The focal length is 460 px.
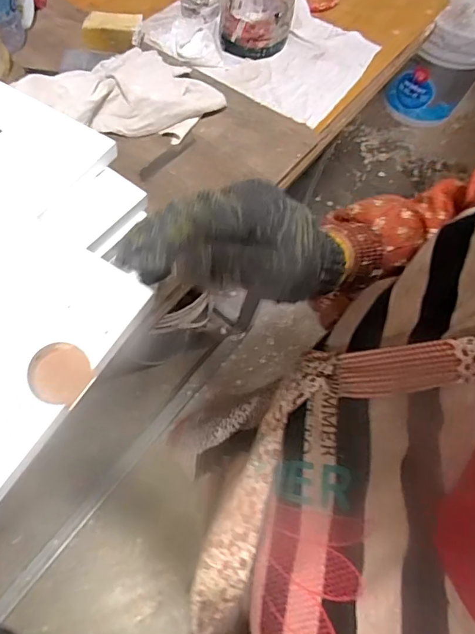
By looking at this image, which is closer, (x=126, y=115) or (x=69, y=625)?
(x=126, y=115)

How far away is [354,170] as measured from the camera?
5.749 feet

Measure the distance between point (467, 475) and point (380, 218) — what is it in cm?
19.5

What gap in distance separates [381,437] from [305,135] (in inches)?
18.19

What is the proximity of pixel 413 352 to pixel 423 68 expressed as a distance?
186.1 cm

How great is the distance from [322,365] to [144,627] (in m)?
1.08

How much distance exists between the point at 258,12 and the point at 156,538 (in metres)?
1.13

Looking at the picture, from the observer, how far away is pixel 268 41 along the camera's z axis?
63.7 centimetres

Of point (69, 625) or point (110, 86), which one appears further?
point (69, 625)

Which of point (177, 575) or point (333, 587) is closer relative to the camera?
point (333, 587)

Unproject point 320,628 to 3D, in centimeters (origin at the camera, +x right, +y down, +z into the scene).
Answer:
(3.1, 13.1, 22.4)

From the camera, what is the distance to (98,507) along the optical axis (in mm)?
1141

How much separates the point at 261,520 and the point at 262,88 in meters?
0.56

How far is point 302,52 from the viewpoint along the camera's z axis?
675 mm

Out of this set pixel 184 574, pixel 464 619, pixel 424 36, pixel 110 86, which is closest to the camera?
pixel 464 619

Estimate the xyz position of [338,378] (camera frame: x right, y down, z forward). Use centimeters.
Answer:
(5.0, 3.0, 26.3)

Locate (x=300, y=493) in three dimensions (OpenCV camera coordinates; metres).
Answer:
(0.028, 0.089, 0.261)

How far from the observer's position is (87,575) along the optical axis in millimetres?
1103

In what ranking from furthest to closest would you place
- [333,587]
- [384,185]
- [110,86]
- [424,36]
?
[384,185] > [424,36] > [110,86] > [333,587]

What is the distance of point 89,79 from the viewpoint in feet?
1.68

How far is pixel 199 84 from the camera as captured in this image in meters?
0.58

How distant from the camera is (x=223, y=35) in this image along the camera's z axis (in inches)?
25.66

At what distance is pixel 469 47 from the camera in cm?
165.6
